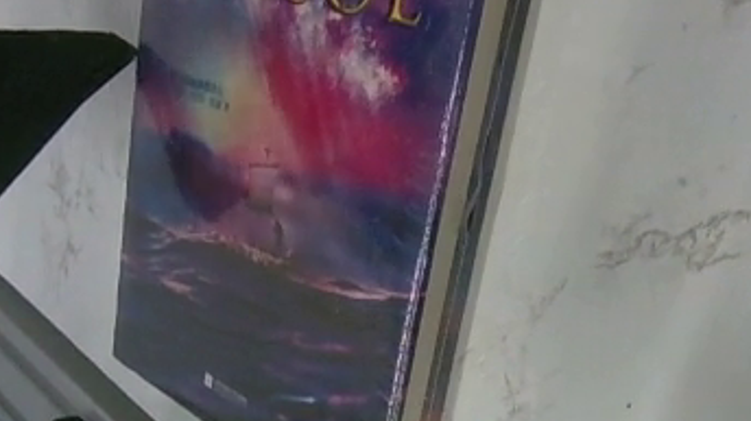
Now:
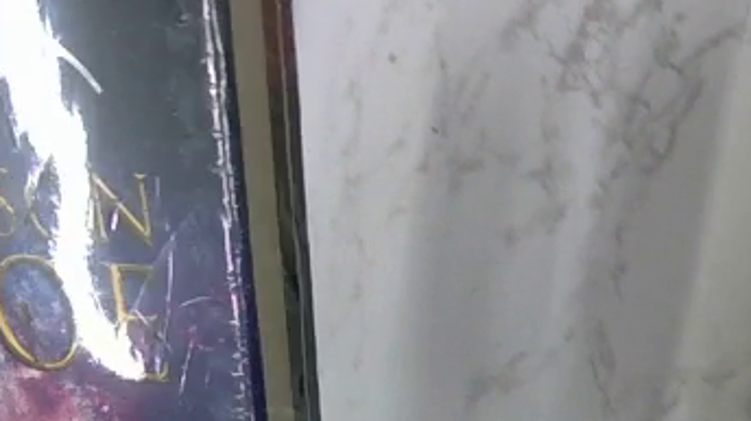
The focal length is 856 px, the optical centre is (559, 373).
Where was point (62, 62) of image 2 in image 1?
out of view
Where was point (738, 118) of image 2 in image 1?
out of view
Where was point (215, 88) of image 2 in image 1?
out of view
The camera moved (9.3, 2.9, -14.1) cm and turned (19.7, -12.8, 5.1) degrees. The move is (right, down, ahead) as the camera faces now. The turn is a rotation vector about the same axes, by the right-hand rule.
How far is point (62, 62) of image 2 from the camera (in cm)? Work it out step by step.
Same point in image 1: out of view, so can't triangulate
Estimated depth ≈ 13.3 cm
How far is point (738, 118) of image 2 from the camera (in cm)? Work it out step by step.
Same point in image 1: out of view, so can't triangulate
Estimated depth ≈ 24.7 cm
